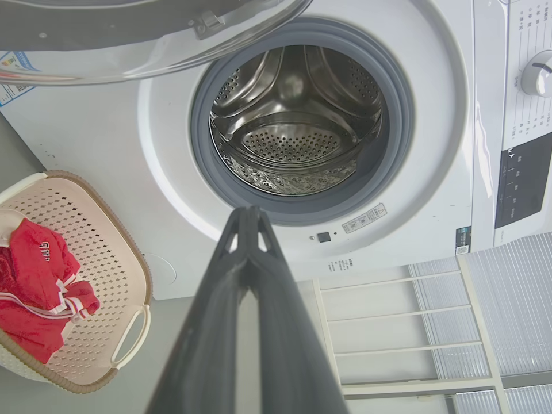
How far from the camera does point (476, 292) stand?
1.711 metres

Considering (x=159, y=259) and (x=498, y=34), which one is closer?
(x=498, y=34)

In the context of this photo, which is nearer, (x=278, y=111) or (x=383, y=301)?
(x=278, y=111)

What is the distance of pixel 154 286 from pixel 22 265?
32.2cm

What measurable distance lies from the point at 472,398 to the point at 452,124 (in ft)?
6.896

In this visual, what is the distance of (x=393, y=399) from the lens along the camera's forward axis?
186.2 cm

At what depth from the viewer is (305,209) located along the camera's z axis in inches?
21.58

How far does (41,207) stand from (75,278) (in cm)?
16.0

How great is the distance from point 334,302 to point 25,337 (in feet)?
6.328

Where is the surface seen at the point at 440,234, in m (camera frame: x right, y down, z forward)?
(0.292, 0.049, 0.526)

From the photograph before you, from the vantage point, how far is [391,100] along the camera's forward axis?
16.20 inches

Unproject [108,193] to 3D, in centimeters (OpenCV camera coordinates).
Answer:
(-31.9, -2.5, 51.2)

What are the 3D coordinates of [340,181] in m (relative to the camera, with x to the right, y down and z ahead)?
(0.118, -0.047, 0.540)

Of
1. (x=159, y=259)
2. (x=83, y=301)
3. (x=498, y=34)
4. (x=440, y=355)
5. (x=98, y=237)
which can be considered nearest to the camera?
(x=498, y=34)

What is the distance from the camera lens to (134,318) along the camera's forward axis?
49.5 cm

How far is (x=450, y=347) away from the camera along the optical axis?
70.94 inches

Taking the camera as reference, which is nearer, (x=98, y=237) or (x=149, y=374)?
(x=98, y=237)

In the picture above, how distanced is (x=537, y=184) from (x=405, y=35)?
0.337m

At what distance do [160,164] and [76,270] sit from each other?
0.271m

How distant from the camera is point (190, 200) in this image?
52.9 centimetres

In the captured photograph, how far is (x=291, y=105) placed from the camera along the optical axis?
78.9cm

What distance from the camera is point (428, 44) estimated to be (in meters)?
0.363

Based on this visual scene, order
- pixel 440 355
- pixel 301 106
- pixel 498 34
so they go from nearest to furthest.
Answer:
pixel 498 34, pixel 301 106, pixel 440 355
